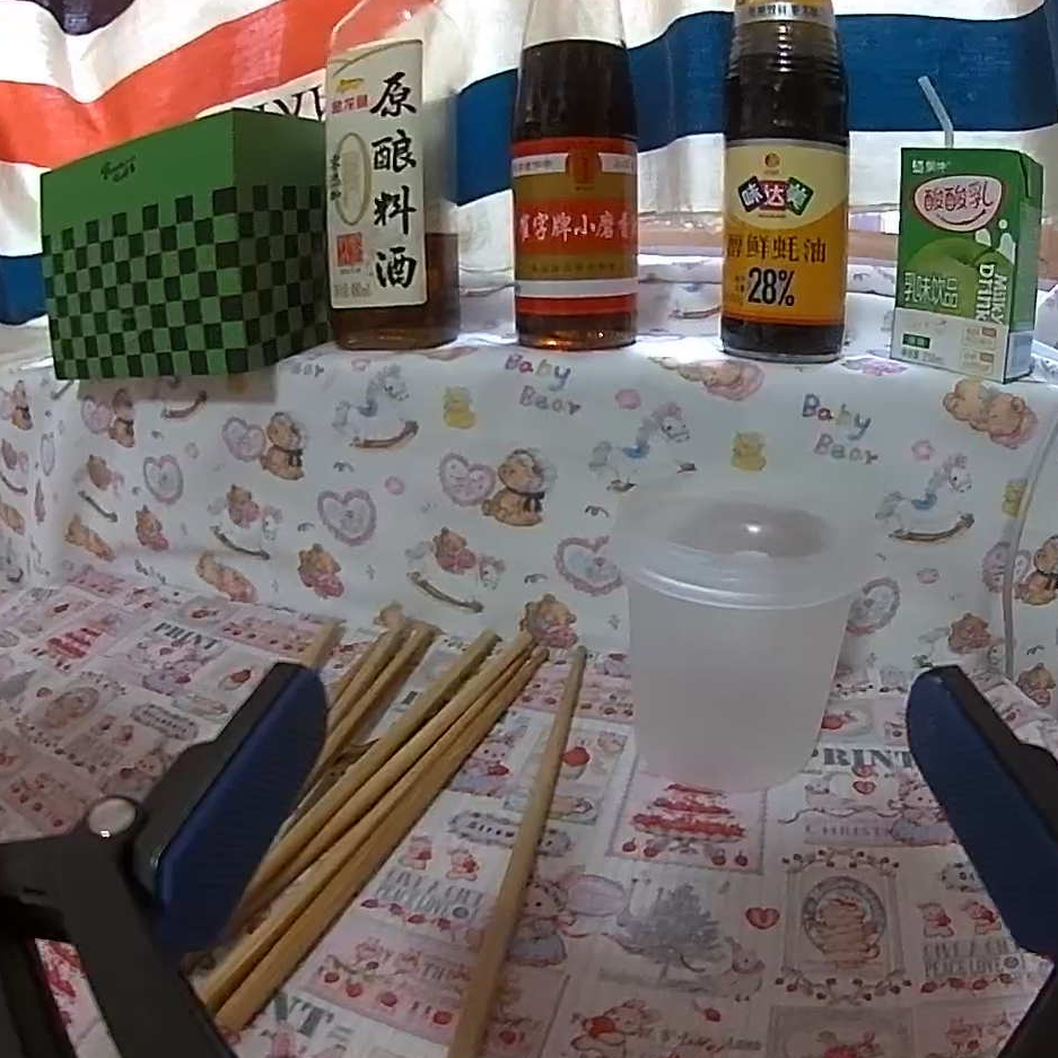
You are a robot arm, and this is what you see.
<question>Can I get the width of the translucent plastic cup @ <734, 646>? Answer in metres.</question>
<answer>0.077 metres</answer>
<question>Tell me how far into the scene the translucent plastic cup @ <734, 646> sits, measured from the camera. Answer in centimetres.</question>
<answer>21.5 centimetres</answer>
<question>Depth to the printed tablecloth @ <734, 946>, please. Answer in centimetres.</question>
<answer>17.1 centimetres</answer>
